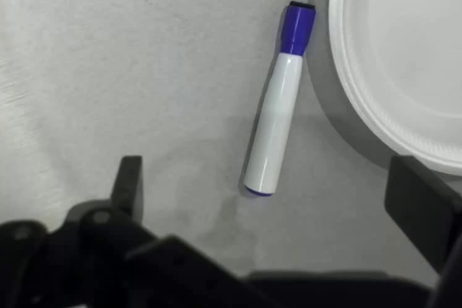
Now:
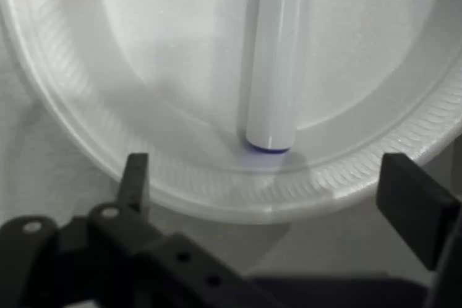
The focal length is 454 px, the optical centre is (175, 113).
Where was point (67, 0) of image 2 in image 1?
[363, 25]
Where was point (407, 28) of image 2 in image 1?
out of view
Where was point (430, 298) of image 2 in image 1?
on the gripper
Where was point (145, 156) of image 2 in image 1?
on the gripper
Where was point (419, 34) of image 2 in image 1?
out of view
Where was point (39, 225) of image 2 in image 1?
on the gripper
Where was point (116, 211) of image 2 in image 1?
on the gripper
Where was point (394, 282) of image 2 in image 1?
on the gripper
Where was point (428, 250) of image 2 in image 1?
on the gripper
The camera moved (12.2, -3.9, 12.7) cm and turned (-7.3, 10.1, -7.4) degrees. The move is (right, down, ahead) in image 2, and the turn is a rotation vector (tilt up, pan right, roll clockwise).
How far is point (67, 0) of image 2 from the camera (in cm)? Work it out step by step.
Match in image 1: (363, 25)
Lens distortion: small
Without the rotation = (363, 25) rotated by (7.3, -10.1, 7.4) degrees = (292, -10)
Parallax in x = 292 - 67 = 225 px
Pixels from centre = 292 - 175 = 117 px
Depth = (focal length * move right - pixels from centre * move ahead) / parallax = (454 * 12.2 - 117 * 12.7) / 225 = (5538.8 - 1485.9) / 225 = 4052.9 / 225 = 18.0 cm
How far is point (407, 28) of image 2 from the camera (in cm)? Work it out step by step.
Match in image 1: out of view, so can't triangulate
Depth ~ 21.6 cm
